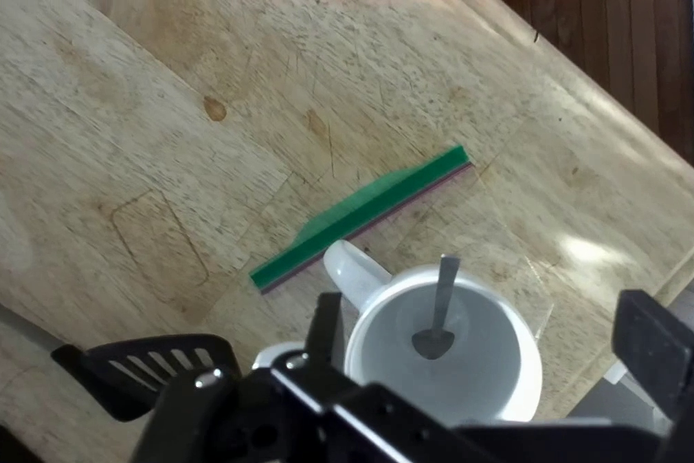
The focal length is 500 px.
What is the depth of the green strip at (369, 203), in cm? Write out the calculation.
Real span ≈ 16.6 cm
Edges: (250, 277), (461, 146)
Span in the image = √((461 − 250)² + (277 − 146)²) = 248 px
Depth = focal length × real span ÷ span in the image = 500 × 16.6 ÷ 248 = 33.5 cm
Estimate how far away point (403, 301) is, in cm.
24.4
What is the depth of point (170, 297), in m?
0.347
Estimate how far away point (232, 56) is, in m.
0.329
